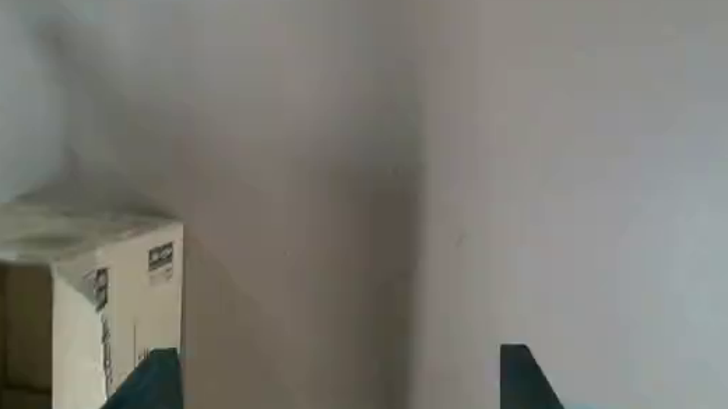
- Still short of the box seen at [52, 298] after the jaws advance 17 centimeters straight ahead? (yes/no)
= yes
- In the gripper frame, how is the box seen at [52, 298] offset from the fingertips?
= left 25.9 centimeters, down 9.3 centimeters and forward 27.8 centimeters
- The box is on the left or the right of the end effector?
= left
